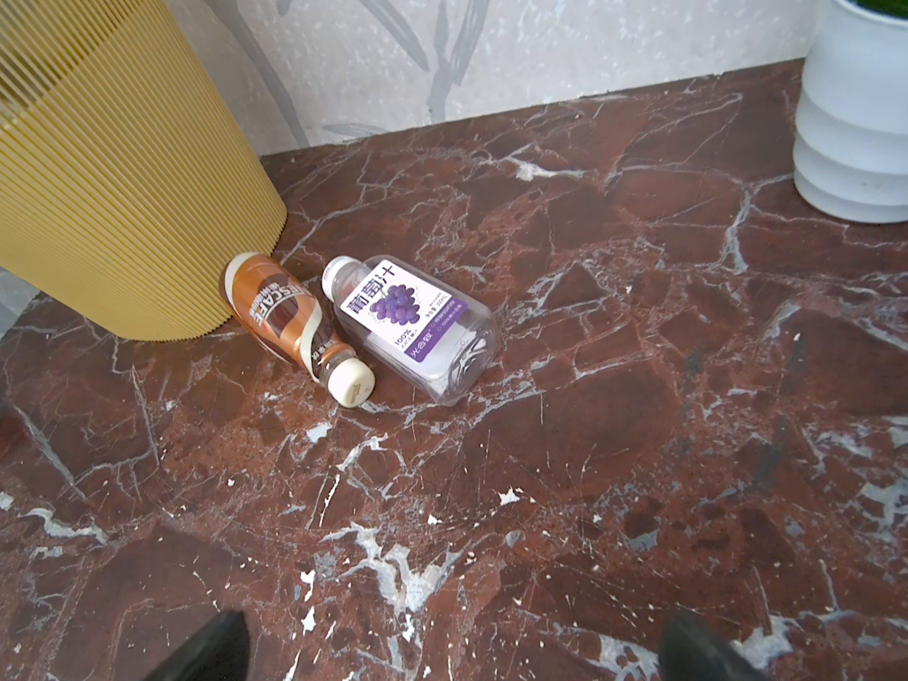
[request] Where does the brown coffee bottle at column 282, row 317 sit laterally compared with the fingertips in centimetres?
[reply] 12.1 centimeters left.
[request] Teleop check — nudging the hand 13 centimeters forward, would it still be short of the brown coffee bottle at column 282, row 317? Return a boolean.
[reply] True
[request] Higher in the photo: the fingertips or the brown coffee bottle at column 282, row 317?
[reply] The brown coffee bottle at column 282, row 317.
